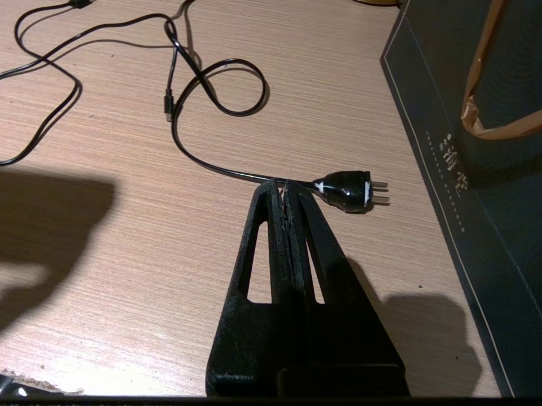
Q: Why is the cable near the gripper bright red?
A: The cable near the gripper is black, not red.
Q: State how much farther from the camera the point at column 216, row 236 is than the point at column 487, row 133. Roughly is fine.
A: 9 centimetres.
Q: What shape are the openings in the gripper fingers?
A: Long and roughly triangular
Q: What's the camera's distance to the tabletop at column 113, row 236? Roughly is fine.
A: 27 centimetres.
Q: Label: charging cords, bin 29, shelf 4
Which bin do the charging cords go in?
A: Bin 29
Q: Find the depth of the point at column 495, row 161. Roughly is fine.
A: 23 centimetres.
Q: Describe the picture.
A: A black gripper points at a black cable with a two-pronged plug on a light wood-grain surface, with a dark bag with a brown handle on the right.
